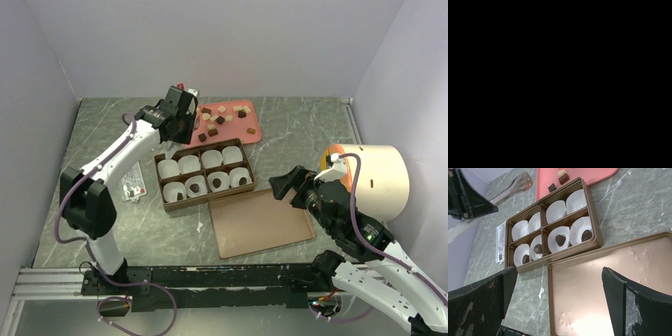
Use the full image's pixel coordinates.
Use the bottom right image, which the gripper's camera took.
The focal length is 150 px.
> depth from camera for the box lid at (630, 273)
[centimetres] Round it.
33
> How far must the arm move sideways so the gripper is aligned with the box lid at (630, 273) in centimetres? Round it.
right: 15
